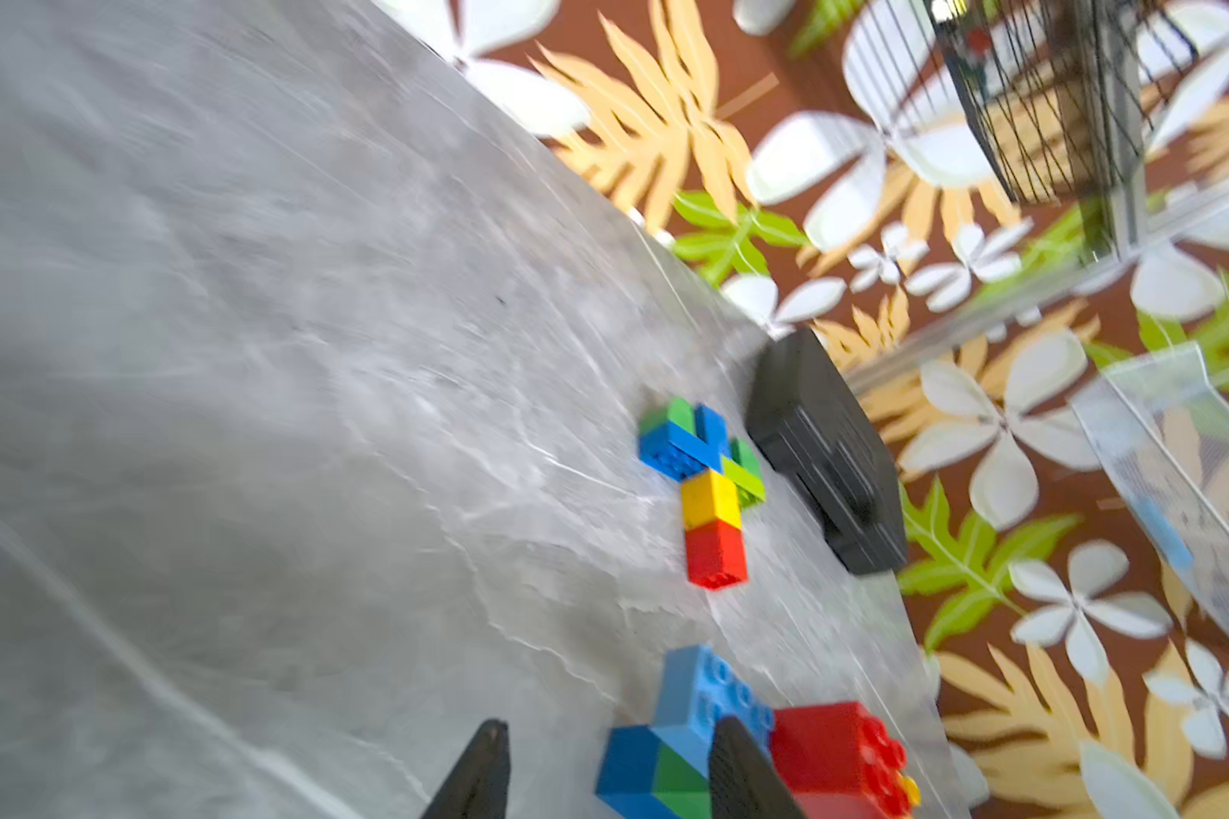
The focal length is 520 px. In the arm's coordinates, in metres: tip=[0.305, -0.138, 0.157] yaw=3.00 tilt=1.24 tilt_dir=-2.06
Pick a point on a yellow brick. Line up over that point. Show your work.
Yellow brick: pixel (707, 492)
Going straight down, the gripper lands at: (315, 799)
Gap right in the picture ≈ 0.214 m
Gap up in the picture ≈ 0.195 m
Picture right, in the arm's axes = (cos(yaw), sin(yaw)) = (cos(3.00), sin(3.00)) = (-0.990, 0.141)
Picture up, in the arm's axes = (-sin(yaw), cos(yaw)) = (-0.141, -0.990)
Move = gap right × picture right + gap up × picture up = 0.214 × (-0.990, 0.141) + 0.195 × (-0.141, -0.990) = (-0.239, -0.163) m
Goal = tip + move = (0.305, -0.138) + (-0.239, -0.163) = (0.066, -0.301) m
Length of the move = √((-0.239)² + (-0.163)²) = 0.289 m
Lined up to begin with (within 0.02 m)? 0.289 ≥ 0.02, so no
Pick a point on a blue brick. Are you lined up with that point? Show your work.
Blue brick: pixel (702, 694)
Going straight down, the gripper lands at: (315, 799)
Gap right in the picture ≈ 0.095 m
Gap up in the picture ≈ 0.031 m
Picture right, in the arm's axes = (cos(yaw), sin(yaw)) = (cos(3.00), sin(3.00)) = (-0.990, 0.141)
Picture up, in the arm's axes = (-sin(yaw), cos(yaw)) = (-0.141, -0.990)
Move = gap right × picture right + gap up × picture up = 0.095 × (-0.990, 0.141) + 0.031 × (-0.141, -0.990) = (-0.098, -0.017) m
Goal = tip + move = (0.305, -0.138) + (-0.098, -0.017) = (0.207, -0.155) m
Length of the move = √((-0.098)² + (-0.017)²) = 0.099 m
Lined up (within 0.02 m)? 0.099 ≥ 0.02, so no
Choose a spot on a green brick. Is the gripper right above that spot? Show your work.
Green brick: pixel (682, 787)
Going straight down, the gripper lands at: (315, 799)
Gap right in the picture ≈ 0.135 m
Gap up in the picture ≈ 0.008 m
Picture right, in the arm's axes = (cos(yaw), sin(yaw)) = (cos(3.00), sin(3.00)) = (-0.990, 0.141)
Picture up, in the arm's axes = (-sin(yaw), cos(yaw)) = (-0.141, -0.990)
Move = gap right × picture right + gap up × picture up = 0.135 × (-0.990, 0.141) + 0.008 × (-0.141, -0.990) = (-0.135, 0.011) m
Goal = tip + move = (0.305, -0.138) + (-0.135, 0.011) = (0.170, -0.127) m
Length of the move = √((-0.135)² + 0.011²) = 0.135 m
Lined up (within 0.02 m)? 0.135 ≥ 0.02, so no
